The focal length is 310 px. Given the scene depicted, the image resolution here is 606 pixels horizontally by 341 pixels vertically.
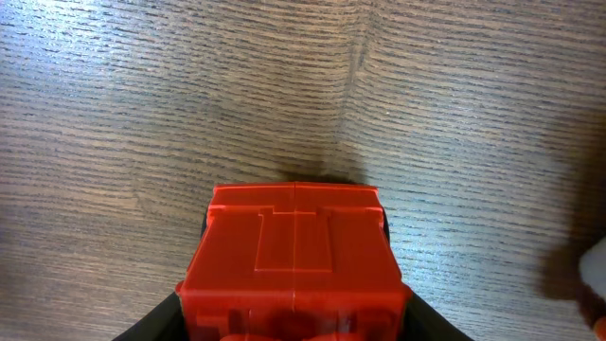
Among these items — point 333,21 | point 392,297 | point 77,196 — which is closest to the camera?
point 392,297

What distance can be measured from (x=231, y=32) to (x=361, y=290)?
8.7 cm

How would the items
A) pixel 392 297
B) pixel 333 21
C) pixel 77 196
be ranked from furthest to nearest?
pixel 77 196
pixel 333 21
pixel 392 297

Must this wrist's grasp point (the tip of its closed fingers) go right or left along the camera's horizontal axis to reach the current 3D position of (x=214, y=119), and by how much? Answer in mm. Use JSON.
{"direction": "left", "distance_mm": 31}

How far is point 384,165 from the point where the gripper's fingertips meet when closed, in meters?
0.06

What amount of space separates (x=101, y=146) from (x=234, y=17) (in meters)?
0.07

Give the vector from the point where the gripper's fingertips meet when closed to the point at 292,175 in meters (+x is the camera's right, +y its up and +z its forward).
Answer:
(-0.003, 0.032, 0.027)

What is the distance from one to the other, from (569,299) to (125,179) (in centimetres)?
21.1

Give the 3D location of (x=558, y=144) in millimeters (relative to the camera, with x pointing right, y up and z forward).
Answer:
(99, 10, 116)

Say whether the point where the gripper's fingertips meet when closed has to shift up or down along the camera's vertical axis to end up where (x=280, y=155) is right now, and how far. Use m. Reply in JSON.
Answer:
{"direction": "up", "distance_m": 0.040}

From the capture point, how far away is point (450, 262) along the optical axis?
139 mm

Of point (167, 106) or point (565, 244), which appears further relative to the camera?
point (565, 244)

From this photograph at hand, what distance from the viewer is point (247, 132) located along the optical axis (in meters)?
0.12

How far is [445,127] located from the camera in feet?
0.37

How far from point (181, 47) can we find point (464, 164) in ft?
0.37

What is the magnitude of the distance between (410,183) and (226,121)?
0.08 meters

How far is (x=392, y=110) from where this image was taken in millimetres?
111

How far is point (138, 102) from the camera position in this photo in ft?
0.36

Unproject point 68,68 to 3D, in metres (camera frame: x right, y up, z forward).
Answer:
(-0.081, 0.035, 0.106)

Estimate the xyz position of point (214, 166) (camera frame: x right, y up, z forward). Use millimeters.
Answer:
(-34, 1, 121)

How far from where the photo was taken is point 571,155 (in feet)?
0.39

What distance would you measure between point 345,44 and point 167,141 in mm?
74

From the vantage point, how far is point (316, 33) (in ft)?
0.33

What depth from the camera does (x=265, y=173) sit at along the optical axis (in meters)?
0.12

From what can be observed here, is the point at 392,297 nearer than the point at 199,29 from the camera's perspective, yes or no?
Yes

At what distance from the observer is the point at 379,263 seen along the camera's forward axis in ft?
0.23
